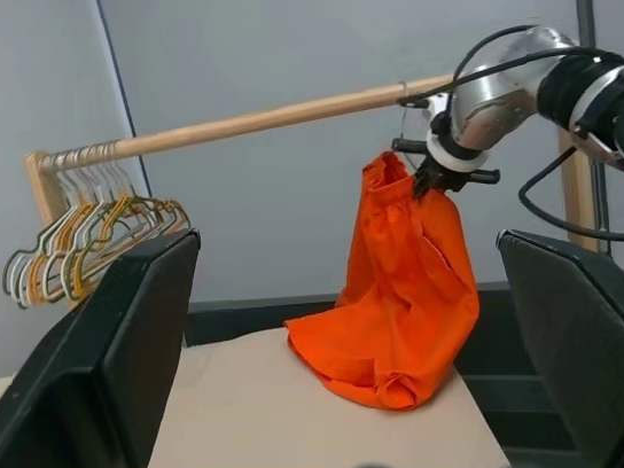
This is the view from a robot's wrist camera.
I'd like to know the distance between the wooden rail seen at <250, 125> and pixel <83, 281>. Measure in millimetres. Roughly 313 mm.
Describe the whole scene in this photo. A wooden clothes rail stands over a pale tabletop, with a bunch of white and yellow hangers at its left end. Toward the right, another robot arm with a black gripper is at the top of a piece of bright orange fabric that drapes onto the table. The dark jaws of the camera's own gripper show at the left and right edges, and there is a plain grey wall behind.
Tell me how far into the scene the wooden rail seen at <250, 125> sits, measured from the camera. Measure in millimetres. Its depth is about 660 mm.
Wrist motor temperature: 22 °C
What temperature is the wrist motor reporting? 22 °C
Which is nearer to us in this shot, pixel <116, 345> or pixel <83, 281>? Pixel <116, 345> is the nearer one.
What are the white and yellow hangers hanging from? The wooden rail
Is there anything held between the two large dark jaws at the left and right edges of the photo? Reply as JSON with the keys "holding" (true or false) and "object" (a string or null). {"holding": false, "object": null}
